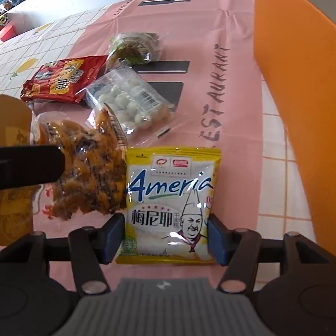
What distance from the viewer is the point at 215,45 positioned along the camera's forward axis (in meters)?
0.27

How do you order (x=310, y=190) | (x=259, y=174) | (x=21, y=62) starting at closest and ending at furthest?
(x=310, y=190)
(x=259, y=174)
(x=21, y=62)

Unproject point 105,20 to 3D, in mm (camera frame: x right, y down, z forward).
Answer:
(-112, -264, 358)

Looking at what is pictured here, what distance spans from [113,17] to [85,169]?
371 mm

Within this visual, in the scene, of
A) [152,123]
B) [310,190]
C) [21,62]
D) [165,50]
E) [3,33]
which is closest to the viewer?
[310,190]

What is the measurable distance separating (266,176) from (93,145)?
0.429 feet

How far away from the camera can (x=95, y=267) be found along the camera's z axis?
0.07 meters

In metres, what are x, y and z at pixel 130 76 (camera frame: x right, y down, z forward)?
(-0.038, -0.092, 0.226)

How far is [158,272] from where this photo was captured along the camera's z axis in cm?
14.6

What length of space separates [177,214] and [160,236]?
0.02 metres

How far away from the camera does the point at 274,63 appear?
0.618 feet

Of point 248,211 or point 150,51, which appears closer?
point 248,211

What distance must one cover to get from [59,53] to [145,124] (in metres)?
0.27

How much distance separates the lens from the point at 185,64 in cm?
26.1

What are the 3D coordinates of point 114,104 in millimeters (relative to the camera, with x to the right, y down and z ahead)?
(-53, -63, 225)

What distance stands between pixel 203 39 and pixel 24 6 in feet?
6.77

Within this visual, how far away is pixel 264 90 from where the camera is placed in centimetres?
22.0

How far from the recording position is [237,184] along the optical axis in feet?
0.59

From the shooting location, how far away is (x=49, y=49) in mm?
373

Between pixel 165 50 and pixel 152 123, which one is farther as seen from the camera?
pixel 165 50

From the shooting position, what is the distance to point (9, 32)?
1.53 metres

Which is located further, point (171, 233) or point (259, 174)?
point (259, 174)
